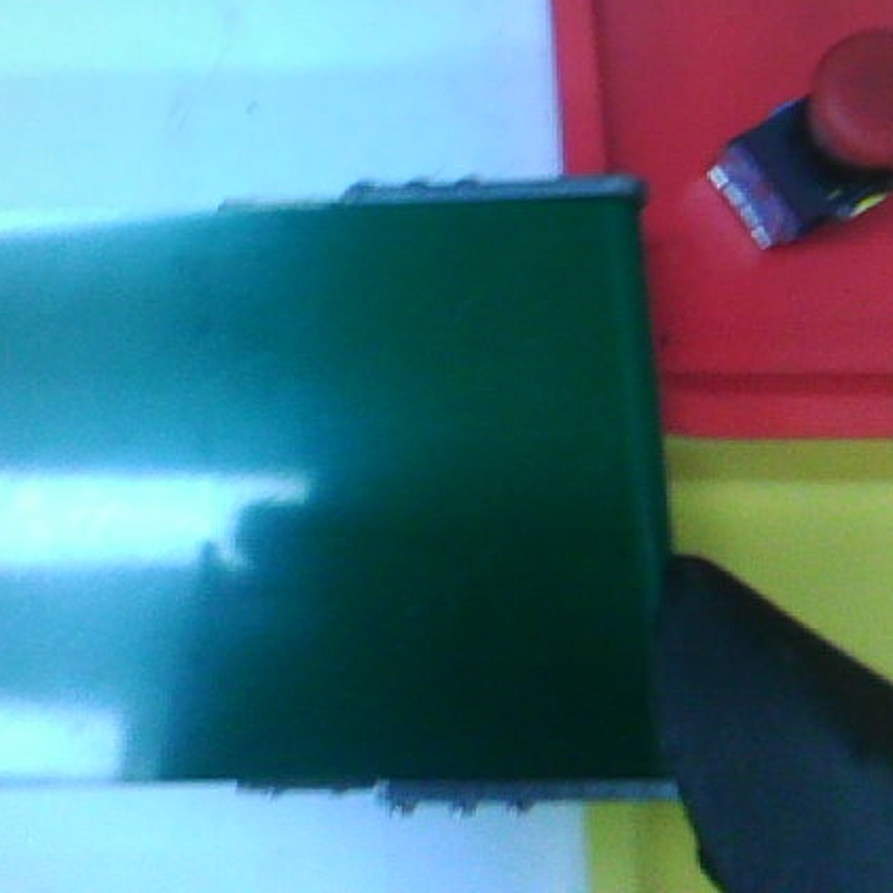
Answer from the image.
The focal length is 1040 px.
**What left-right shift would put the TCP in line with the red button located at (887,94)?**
My estimate is 5.7 inches to the right.

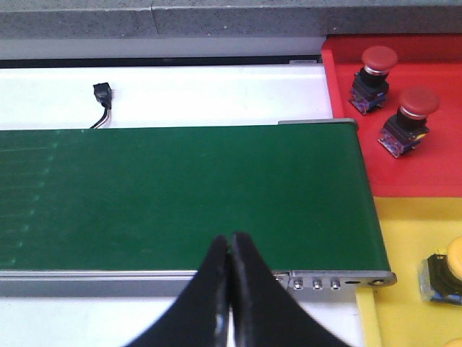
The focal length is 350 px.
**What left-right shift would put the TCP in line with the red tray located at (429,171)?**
My estimate is 8.5 inches to the right.

